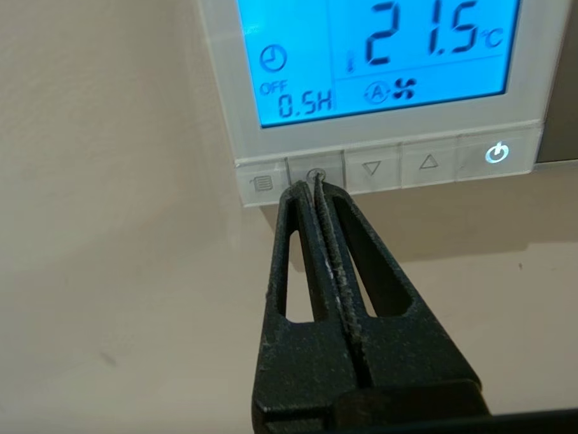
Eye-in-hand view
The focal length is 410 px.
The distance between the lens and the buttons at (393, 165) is 0.114 m.
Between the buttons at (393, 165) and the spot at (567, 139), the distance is 0.045 m.
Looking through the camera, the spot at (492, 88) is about 0.103 m away.
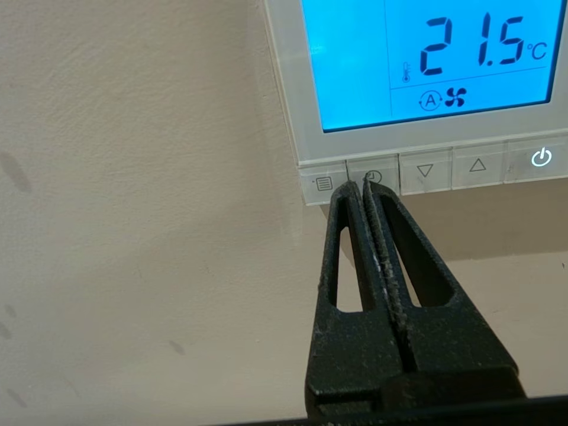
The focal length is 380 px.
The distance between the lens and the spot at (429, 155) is 0.108 m.
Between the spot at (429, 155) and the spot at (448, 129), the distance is 0.009 m.
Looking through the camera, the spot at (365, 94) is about 0.102 m away.
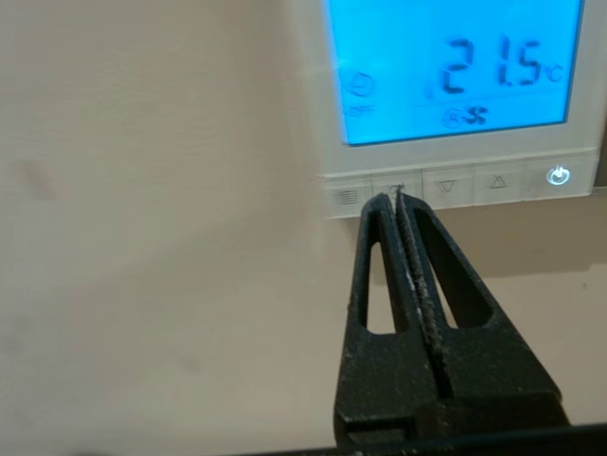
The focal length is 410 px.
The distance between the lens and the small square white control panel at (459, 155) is 0.115 m.
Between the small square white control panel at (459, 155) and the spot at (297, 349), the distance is 0.115 m.
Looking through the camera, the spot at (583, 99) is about 0.102 m away.
